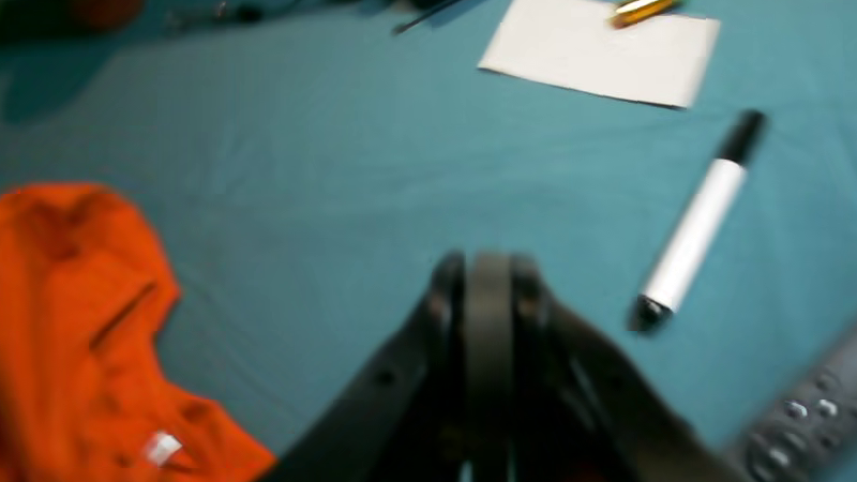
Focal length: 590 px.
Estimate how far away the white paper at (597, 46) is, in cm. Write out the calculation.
Real size ~ 14.0 cm
Endpoints: (498, 28), (705, 66)
Size in the image = sqrt((705 - 498)**2 + (66 - 28)**2) = 210 px
Distance from the camera = focal length * real size / size in the image = 590 * 14.0 / 210 = 39.3 cm
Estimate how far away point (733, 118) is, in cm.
35.8
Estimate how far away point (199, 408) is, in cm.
29.9
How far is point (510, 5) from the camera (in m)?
0.411
